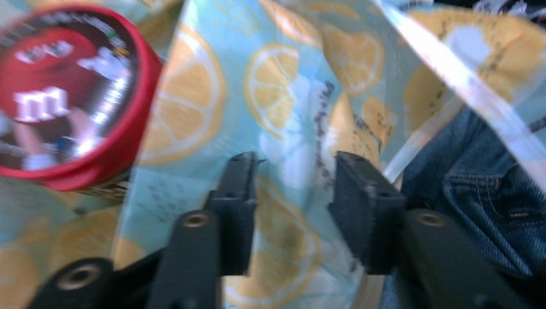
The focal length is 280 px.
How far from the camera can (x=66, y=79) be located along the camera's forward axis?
88 mm

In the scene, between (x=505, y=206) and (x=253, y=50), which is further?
(x=505, y=206)

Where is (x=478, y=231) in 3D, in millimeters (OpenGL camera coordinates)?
(146, -54, -197)

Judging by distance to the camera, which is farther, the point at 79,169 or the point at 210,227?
the point at 79,169

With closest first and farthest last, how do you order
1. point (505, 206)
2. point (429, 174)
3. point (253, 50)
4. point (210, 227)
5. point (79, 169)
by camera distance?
point (210, 227)
point (79, 169)
point (253, 50)
point (505, 206)
point (429, 174)

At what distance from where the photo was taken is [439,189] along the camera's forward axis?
221mm

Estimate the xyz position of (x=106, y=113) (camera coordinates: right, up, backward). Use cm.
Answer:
(-5.1, 1.3, -8.6)

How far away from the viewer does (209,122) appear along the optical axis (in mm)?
106

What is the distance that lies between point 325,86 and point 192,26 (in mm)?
63

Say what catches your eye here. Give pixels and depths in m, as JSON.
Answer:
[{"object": "fabric", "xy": [283, 90], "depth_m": 0.119}, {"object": "tin", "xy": [63, 97], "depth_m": 0.087}]

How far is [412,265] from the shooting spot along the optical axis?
2.48 inches

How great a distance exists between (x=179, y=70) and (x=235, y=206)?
52 mm

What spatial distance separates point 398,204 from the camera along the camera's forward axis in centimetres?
7.3

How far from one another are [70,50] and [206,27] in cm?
4.6

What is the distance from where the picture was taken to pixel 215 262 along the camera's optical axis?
0.05 meters

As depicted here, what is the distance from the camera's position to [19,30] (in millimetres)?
96

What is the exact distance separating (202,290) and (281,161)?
76mm

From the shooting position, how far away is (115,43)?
0.305 ft
